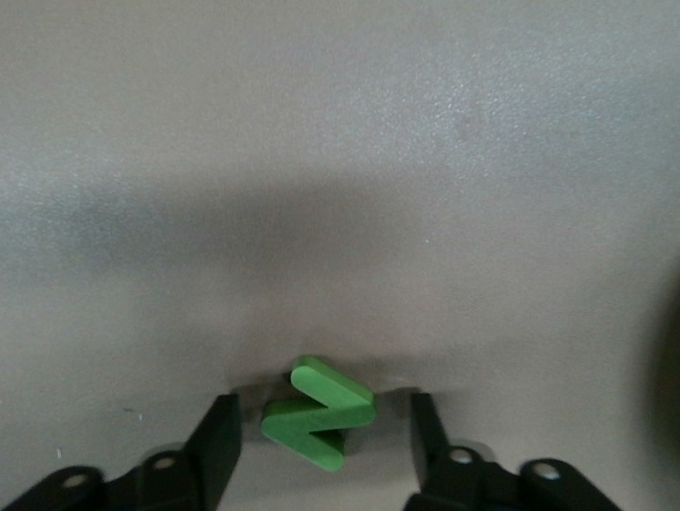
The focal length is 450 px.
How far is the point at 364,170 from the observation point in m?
0.142

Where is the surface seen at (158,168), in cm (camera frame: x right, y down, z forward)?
(-5.7, -2.8, 14.3)

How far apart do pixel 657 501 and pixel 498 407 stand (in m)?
0.071

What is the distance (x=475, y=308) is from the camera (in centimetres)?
14.9

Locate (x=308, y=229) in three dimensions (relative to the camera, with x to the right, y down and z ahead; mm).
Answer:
(-10, -8, 146)

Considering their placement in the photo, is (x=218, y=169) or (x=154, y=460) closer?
(x=154, y=460)

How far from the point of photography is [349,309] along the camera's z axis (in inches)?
5.91

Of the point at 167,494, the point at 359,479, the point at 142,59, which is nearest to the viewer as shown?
the point at 167,494

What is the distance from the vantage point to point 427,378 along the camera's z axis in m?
0.154

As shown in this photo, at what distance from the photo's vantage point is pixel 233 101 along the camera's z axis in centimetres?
13.9

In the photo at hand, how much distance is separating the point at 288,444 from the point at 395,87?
121 millimetres

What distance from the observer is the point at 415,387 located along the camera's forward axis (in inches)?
6.09

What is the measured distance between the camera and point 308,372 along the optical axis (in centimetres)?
14.5

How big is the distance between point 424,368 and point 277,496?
0.071m

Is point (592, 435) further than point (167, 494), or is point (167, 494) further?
point (592, 435)

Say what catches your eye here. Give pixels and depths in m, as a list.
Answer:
- green zigzag letter [318,426]: 0.149 m

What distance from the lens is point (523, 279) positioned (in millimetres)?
148

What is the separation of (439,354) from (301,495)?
0.236 feet
